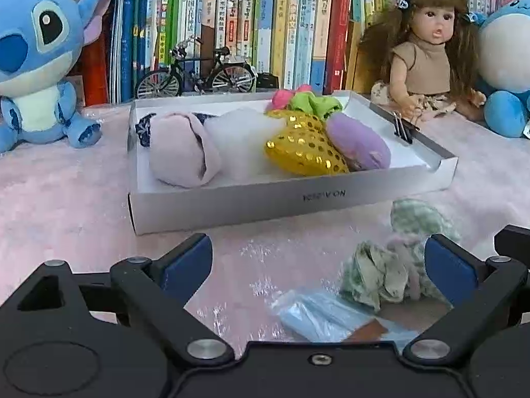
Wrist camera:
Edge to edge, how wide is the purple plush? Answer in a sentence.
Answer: The real width of the purple plush is roughly 3.8 centimetres.
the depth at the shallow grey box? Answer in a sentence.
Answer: Measured from the camera, the shallow grey box is 34.2 centimetres away.
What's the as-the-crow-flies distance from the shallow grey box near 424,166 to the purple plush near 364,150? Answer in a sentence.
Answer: The shallow grey box near 424,166 and the purple plush near 364,150 sit about 5.8 centimetres from each other.
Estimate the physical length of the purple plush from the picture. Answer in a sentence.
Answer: The maximum extent of the purple plush is roughly 6.4 centimetres.
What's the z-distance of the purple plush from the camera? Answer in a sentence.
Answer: In this image, the depth of the purple plush is roughly 33.9 centimetres.
